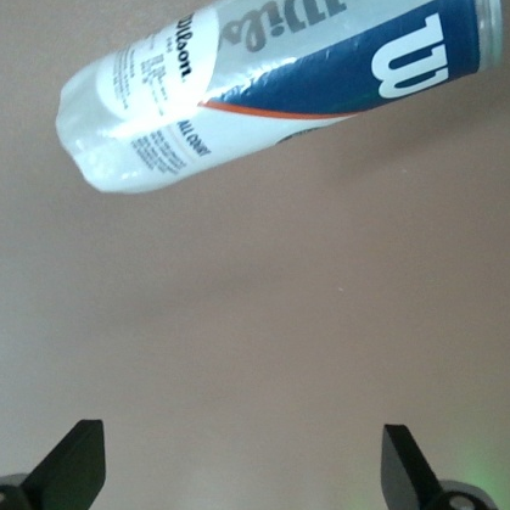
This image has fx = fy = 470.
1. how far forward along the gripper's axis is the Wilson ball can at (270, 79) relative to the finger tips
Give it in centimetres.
5.6 cm.
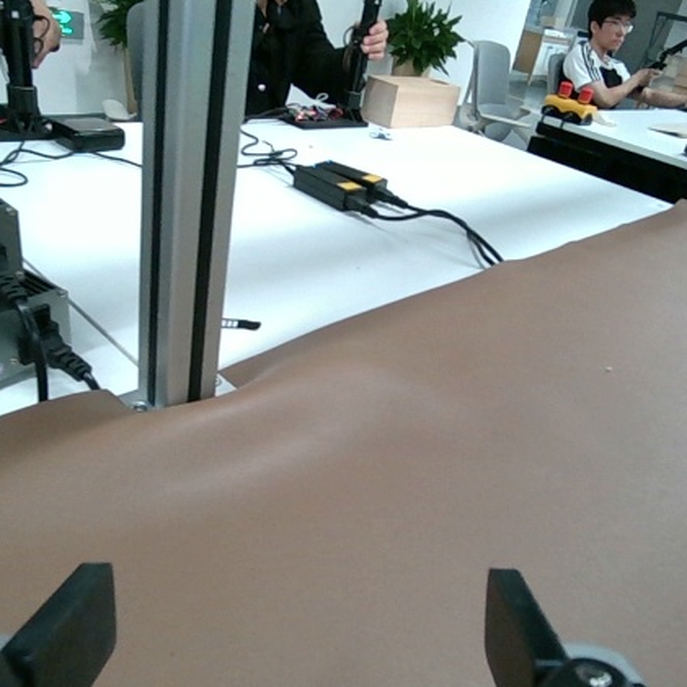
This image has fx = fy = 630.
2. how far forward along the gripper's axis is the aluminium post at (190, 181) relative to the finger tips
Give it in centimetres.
18.4 cm.
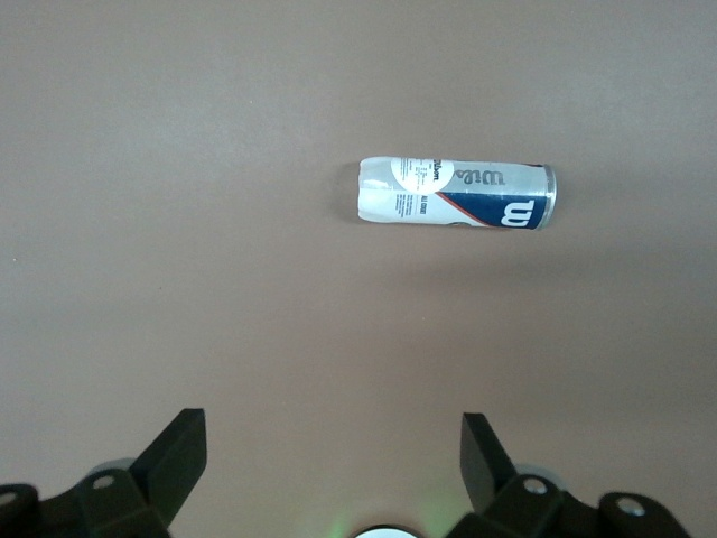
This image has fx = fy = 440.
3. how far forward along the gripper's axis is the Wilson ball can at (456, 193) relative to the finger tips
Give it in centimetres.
31.9 cm.
